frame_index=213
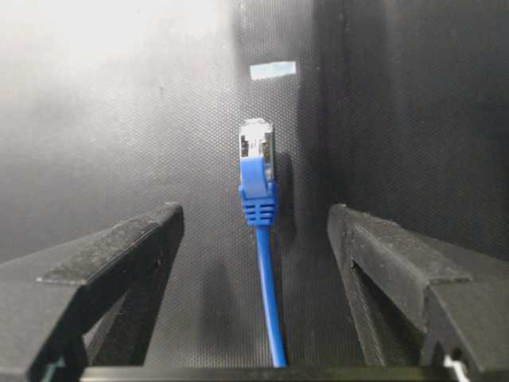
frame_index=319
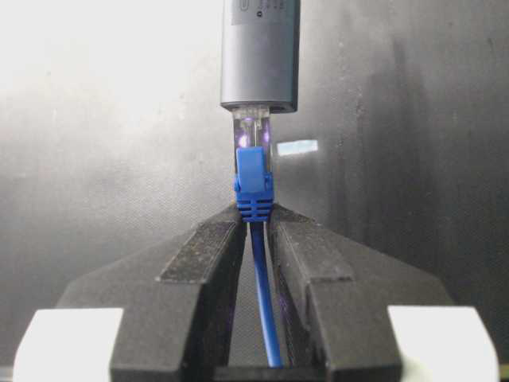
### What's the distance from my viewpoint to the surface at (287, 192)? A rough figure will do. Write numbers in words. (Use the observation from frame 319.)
twenty-three centimetres

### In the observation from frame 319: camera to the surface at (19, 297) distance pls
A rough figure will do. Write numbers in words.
twenty-four centimetres

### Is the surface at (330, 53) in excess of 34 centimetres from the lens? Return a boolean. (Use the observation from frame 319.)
false

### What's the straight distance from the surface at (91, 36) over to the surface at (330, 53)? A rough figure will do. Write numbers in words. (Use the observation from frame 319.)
thirteen centimetres

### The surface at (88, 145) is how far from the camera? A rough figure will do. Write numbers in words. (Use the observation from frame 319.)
twenty-five centimetres

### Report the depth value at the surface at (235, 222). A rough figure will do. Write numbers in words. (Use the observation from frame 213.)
nineteen centimetres

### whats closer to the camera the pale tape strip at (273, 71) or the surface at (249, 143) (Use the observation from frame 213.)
the surface at (249, 143)

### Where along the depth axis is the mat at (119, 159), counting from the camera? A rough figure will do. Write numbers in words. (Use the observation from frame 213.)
twenty centimetres

